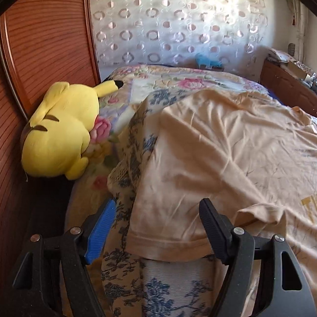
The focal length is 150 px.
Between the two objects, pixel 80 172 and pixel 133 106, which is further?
pixel 133 106

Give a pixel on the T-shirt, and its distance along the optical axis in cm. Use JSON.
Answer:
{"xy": [246, 155], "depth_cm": 17.1}

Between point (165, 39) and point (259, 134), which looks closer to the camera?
point (259, 134)

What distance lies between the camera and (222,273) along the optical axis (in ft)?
0.300

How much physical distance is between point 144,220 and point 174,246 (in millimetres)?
34

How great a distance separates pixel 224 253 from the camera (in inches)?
2.37

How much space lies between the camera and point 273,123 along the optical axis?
0.713 feet

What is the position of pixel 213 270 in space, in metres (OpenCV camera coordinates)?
(0.047, 0.095, 0.095)

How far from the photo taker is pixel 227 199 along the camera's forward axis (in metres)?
0.134

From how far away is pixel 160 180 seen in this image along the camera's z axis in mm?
151

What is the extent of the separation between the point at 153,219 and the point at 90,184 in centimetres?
34.2

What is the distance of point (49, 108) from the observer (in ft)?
1.212

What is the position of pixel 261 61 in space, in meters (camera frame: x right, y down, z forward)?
(1.436, -1.365, 1.394)

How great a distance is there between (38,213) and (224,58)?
2212mm

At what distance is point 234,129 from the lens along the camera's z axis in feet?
0.659

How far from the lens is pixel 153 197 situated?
0.455ft

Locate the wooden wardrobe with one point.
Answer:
[1, 121]

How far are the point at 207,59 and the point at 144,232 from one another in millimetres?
1973
